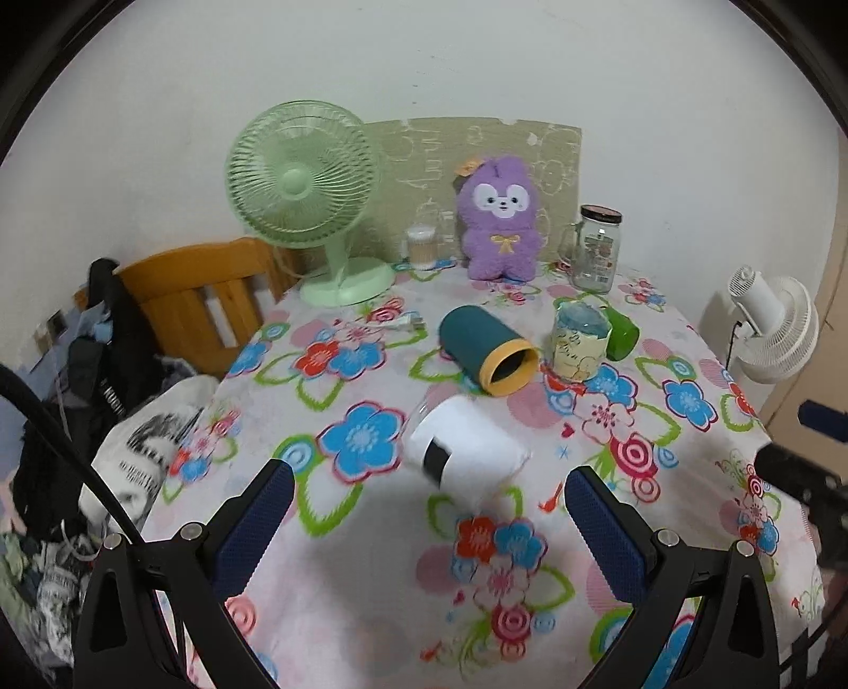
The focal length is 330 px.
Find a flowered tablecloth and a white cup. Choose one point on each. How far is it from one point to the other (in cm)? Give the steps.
Flowered tablecloth: at (370, 583), depth ≈ 19.4 cm
White cup: at (458, 451), depth ≈ 20.8 cm
Offset across the image ≈ 11.6 cm
Depth offset = 20.8 − 19.4 = 1.4 cm
Total distance = √(offset across the image² + depth offset²) = √(11.6² + 1.4²) = 11.7 cm
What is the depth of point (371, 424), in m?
0.312
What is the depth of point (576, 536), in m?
0.207
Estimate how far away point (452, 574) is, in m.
0.197
